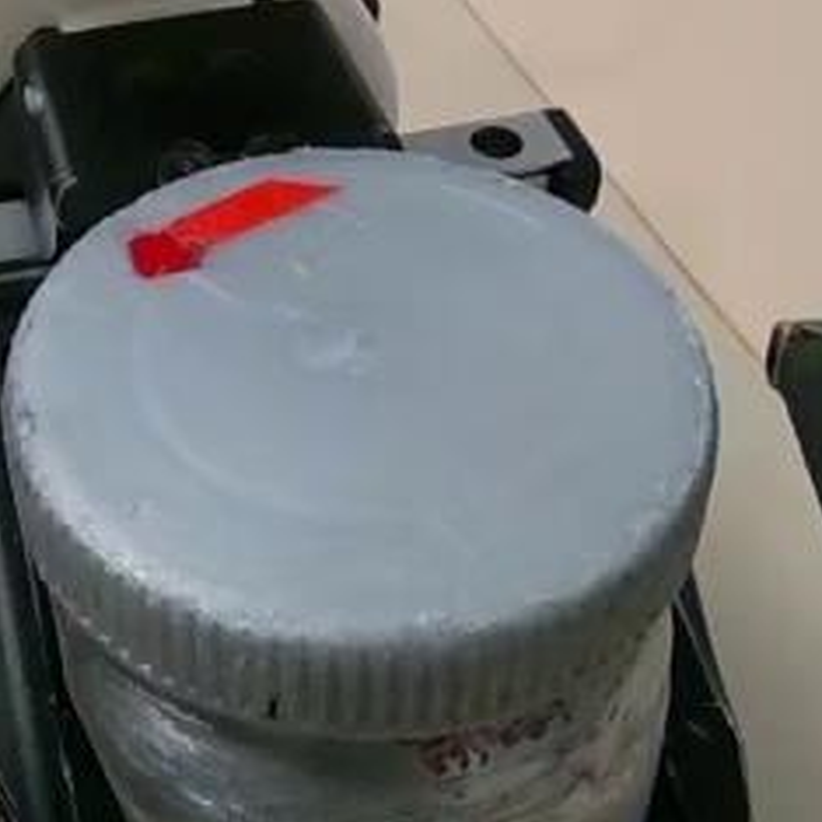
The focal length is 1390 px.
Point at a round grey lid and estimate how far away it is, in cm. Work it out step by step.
Pixel: (362, 477)
Opposite edges: (8, 442), (711, 442)
Span in pixels = 711 - 8 = 703 px
Real span: about 4.2 cm
Depth = focal length * real span / span in pixels = 1390 * 4.2 / 703 = 8.3 cm
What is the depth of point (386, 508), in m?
0.08
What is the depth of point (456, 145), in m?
0.14
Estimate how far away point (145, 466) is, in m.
0.08
